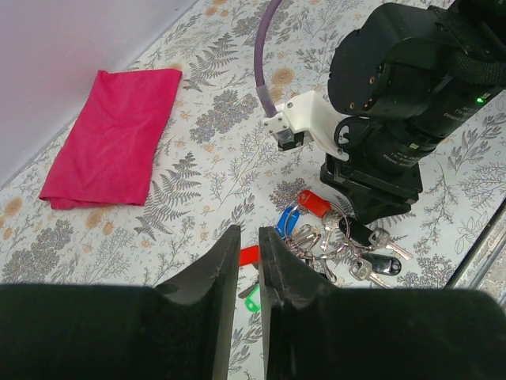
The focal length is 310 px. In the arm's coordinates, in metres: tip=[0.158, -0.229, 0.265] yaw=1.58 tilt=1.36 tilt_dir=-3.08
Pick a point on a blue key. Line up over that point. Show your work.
Blue key: pixel (294, 218)
Spot straight below the gripper: (303, 304)
Offset right in the picture ≈ -0.003 m
Offset up in the picture ≈ 0.112 m
Picture right, in the arm's axes = (cos(yaw), sin(yaw)) = (cos(1.58), sin(1.58)) = (-0.009, 1.000)
Picture up, in the arm's axes = (-sin(yaw), cos(yaw)) = (-1.000, -0.009)
Move = offset right × picture right + offset up × picture up = -0.003 × (-0.009, 1.000) + 0.112 × (-1.000, -0.009) = (-0.112, -0.004) m
Goal = tip + move = (0.158, -0.229) + (-0.112, -0.004) = (0.046, -0.233) m
Length of the move = √((-0.112)² + (-0.004)²) = 0.112 m
Lined up before moving (within 0.02 m)? 0.112 ≥ 0.02, so no
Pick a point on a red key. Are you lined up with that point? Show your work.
Red key: pixel (319, 206)
Spot straight below the gripper: (303, 304)
Offset right in the picture ≈ 0.031 m
Offset up in the picture ≈ 0.120 m
Picture right, in the arm's axes = (cos(yaw), sin(yaw)) = (cos(1.58), sin(1.58)) = (-0.009, 1.000)
Picture up, in the arm's axes = (-sin(yaw), cos(yaw)) = (-1.000, -0.009)
Move = offset right × picture right + offset up × picture up = 0.031 × (-0.009, 1.000) + 0.120 × (-1.000, -0.009) = (-0.120, 0.030) m
Goal = tip + move = (0.158, -0.229) + (-0.120, 0.030) = (0.038, -0.199) m
Length of the move = √((-0.120)² + 0.030²) = 0.124 m
Lined up (within 0.02 m)? 0.124 ≥ 0.02, so no
